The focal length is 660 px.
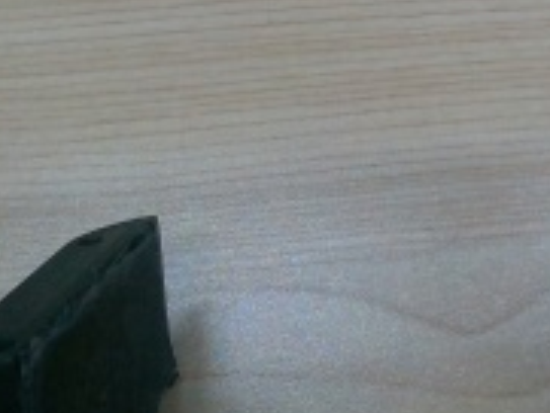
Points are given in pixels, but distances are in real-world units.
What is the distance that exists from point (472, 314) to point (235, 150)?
0.170ft

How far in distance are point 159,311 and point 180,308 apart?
0.065 ft

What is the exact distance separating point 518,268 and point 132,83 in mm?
81

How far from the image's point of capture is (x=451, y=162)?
0.12 metres

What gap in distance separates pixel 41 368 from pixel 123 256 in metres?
0.02

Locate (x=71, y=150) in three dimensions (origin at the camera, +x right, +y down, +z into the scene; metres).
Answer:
(-0.037, -0.010, 0.128)

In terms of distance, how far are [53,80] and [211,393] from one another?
2.81 inches

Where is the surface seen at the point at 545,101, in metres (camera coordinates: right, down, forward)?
(0.051, -0.020, 0.120)

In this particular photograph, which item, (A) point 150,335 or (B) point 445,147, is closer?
(A) point 150,335

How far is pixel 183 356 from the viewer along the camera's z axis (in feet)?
0.35

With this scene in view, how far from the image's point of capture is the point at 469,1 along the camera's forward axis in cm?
13.4

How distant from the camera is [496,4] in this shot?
13.3 cm

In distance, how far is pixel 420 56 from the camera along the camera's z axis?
129 millimetres

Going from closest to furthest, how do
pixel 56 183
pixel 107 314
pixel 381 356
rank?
pixel 107 314
pixel 381 356
pixel 56 183

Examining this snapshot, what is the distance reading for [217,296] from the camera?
11.0 centimetres

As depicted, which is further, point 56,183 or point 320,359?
point 56,183

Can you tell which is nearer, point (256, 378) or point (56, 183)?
point (256, 378)

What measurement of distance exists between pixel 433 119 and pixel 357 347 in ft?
0.15

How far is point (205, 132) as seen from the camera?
4.95 inches

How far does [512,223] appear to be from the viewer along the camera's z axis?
0.11m

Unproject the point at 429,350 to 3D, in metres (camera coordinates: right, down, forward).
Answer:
(0.024, 0.023, 0.101)

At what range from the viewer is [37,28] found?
14.4 centimetres

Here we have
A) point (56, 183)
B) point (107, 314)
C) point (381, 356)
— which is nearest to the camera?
point (107, 314)
